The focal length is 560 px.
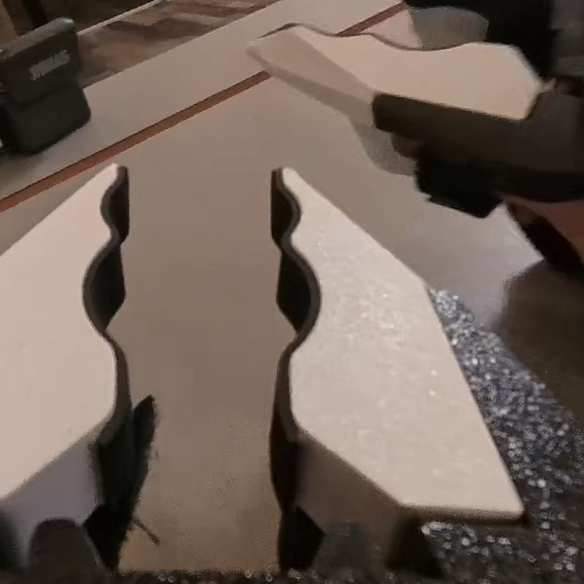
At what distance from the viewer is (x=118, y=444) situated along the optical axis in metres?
0.073

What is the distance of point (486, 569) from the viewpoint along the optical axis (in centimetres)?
6.5

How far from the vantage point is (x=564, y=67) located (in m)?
0.158

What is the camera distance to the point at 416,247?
0.896 feet

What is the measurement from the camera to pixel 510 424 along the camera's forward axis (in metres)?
0.080

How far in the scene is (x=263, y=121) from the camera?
401 mm

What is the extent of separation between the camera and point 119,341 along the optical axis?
0.254 metres

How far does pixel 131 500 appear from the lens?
195 millimetres

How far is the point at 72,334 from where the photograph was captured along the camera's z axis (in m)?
0.081
